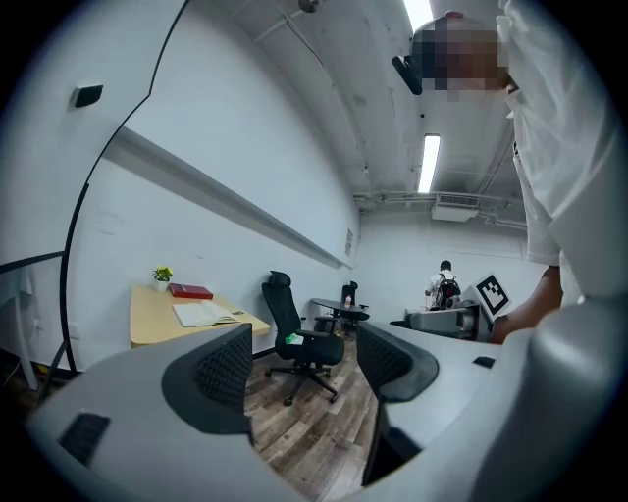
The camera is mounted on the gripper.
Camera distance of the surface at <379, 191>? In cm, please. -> 279
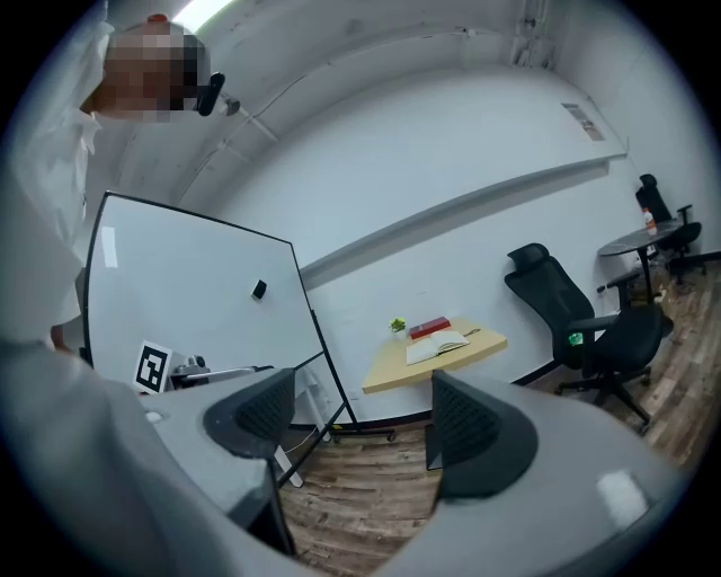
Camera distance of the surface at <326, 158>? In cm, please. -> 126
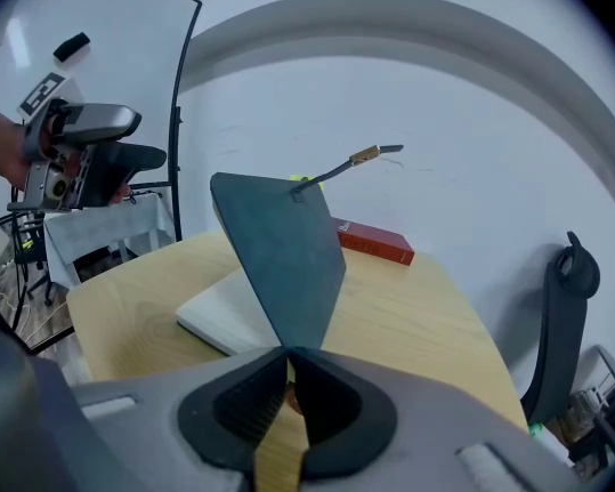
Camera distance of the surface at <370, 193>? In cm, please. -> 52
